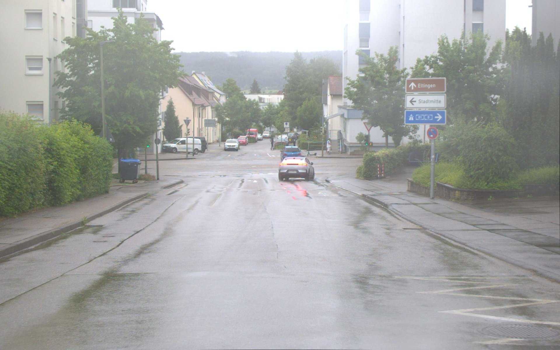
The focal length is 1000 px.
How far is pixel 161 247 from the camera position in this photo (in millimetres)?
18071

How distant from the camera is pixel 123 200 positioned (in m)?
34.5

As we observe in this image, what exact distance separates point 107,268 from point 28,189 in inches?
446

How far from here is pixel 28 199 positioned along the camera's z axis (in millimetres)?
25626

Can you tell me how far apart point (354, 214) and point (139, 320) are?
2504 cm

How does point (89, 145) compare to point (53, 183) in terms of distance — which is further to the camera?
point (89, 145)

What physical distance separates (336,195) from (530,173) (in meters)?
6.75

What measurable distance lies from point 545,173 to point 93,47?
35.2 metres

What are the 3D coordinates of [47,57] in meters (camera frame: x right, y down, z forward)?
(-13.85, -6.82, 59.98)

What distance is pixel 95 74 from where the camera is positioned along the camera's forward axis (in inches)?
2441

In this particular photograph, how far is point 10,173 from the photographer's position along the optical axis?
915 inches

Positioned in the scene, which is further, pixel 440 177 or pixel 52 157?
pixel 440 177

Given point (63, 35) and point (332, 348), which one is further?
point (63, 35)

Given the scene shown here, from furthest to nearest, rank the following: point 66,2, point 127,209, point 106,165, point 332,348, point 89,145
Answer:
point 66,2, point 106,165, point 89,145, point 127,209, point 332,348

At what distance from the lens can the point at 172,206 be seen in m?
32.4

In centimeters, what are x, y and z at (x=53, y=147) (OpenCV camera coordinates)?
(-652, -69, 2898)

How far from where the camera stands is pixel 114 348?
824 cm

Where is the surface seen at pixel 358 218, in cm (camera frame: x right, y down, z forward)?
(276, 162, 3454)

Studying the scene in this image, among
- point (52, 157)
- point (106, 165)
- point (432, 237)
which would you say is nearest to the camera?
point (432, 237)

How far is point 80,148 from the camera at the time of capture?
102 feet

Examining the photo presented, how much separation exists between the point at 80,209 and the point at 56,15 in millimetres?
34075

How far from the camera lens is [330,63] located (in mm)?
34451

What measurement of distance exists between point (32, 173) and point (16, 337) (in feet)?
56.3
